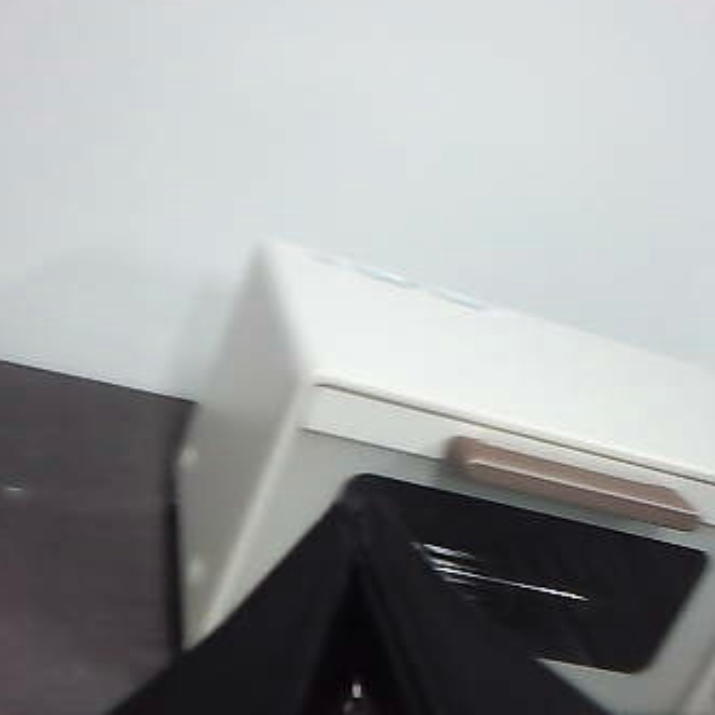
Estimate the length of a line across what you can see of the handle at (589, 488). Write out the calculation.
True span ≈ 13.1 cm
Edge pixels: (445, 452), (699, 517)
Span in pixels = sqrt((699 - 445)^2 + (517 - 452)^2) = 262 px
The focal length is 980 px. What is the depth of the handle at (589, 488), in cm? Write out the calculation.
Distance from the camera = focal length * true span / span in pixels = 980 * 13.1 / 262 = 49.0 cm
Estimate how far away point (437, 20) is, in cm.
77.6
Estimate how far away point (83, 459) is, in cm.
71.3
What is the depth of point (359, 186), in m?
0.82
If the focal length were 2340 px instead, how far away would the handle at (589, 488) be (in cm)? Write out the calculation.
Distance from the camera = focal length * true span / span in pixels = 2340 * 13.1 / 262 = 117.0 cm
